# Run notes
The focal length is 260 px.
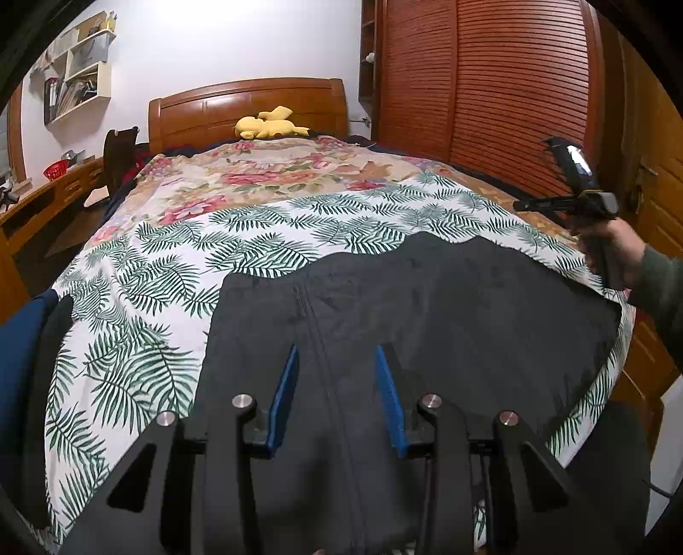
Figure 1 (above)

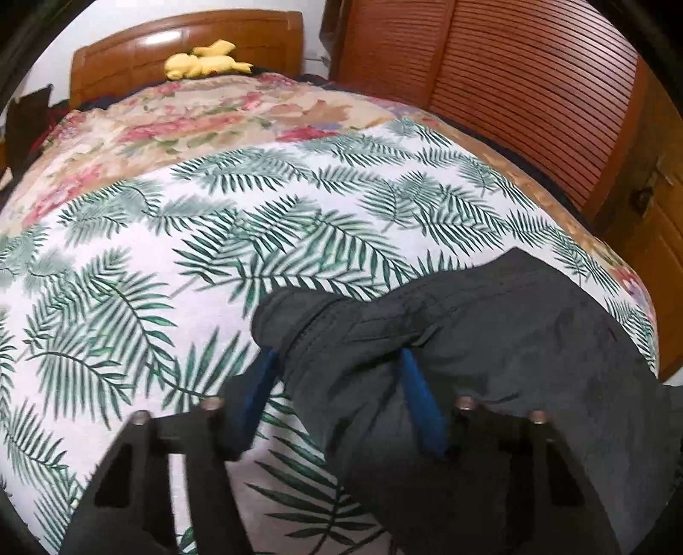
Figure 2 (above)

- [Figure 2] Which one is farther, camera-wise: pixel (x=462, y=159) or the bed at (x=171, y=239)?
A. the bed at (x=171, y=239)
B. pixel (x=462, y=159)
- B.
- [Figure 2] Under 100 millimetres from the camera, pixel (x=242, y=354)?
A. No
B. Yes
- A.
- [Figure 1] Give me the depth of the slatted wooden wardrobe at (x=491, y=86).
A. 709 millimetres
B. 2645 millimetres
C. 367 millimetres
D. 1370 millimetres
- A.
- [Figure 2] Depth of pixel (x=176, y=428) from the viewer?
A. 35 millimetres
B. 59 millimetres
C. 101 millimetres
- B.
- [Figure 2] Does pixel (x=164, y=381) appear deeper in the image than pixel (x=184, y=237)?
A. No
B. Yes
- A.
